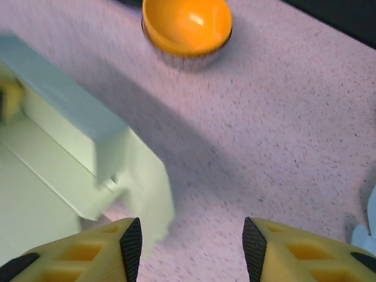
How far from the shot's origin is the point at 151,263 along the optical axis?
0.783ft

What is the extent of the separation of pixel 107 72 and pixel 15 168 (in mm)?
168

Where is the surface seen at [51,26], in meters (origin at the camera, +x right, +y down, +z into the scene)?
(-0.213, -0.181, 0.353)

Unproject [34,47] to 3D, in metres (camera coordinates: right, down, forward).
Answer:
(-0.227, -0.141, 0.334)

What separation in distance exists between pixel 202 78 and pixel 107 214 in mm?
222

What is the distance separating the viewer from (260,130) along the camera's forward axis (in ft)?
1.02

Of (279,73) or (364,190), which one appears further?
(279,73)

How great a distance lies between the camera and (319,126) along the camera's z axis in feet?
1.05

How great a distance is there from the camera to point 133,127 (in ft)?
0.98

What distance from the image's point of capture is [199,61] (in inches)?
11.23

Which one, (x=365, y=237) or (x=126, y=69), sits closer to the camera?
(x=365, y=237)

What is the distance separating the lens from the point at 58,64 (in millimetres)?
327

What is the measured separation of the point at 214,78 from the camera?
0.34m

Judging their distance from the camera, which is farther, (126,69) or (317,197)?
(126,69)

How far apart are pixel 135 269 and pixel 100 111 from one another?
0.13 metres

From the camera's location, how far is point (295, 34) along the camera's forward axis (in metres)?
0.39

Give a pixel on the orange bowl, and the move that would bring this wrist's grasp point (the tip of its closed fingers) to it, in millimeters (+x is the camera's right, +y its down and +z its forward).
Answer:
(187, 26), offset (-4, -191, 215)
